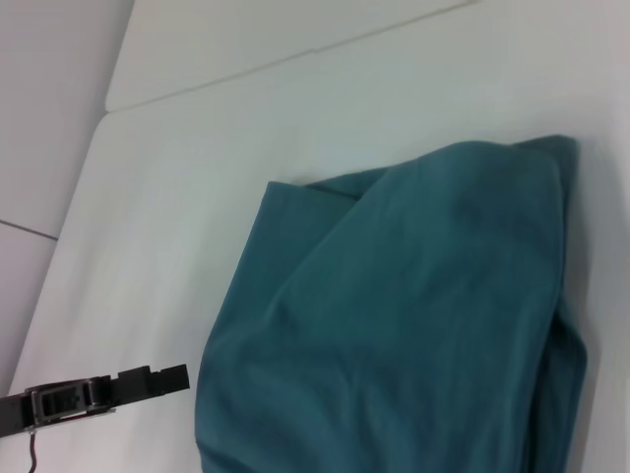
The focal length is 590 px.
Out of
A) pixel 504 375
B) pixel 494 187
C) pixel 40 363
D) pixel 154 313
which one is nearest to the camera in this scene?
pixel 504 375

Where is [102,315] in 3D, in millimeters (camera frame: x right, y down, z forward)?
(-232, 81, 640)

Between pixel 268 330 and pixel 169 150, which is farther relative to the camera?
pixel 169 150

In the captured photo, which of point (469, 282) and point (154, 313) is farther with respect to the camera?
point (154, 313)

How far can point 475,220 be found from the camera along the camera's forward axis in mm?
312

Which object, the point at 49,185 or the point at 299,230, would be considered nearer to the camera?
the point at 299,230

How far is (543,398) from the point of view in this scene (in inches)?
10.93

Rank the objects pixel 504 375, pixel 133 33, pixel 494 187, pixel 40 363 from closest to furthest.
pixel 504 375
pixel 494 187
pixel 40 363
pixel 133 33

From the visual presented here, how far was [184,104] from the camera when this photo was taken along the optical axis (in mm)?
654

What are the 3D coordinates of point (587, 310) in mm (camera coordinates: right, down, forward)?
(129, 35, 292)

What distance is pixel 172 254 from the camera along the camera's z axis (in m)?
0.58

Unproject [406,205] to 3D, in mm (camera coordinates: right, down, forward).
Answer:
(49, -20, 343)

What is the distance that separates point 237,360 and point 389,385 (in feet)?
0.38

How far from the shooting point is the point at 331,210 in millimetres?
429

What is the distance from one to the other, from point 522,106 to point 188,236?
33.2 cm

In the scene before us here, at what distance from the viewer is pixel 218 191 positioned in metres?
0.56

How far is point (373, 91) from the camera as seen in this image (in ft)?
1.48

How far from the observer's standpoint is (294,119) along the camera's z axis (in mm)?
508

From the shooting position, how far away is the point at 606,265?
0.29 metres

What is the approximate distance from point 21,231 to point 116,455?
0.37 metres

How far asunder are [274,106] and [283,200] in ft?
0.36

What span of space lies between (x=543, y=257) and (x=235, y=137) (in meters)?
0.34

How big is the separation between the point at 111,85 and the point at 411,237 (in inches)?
24.75
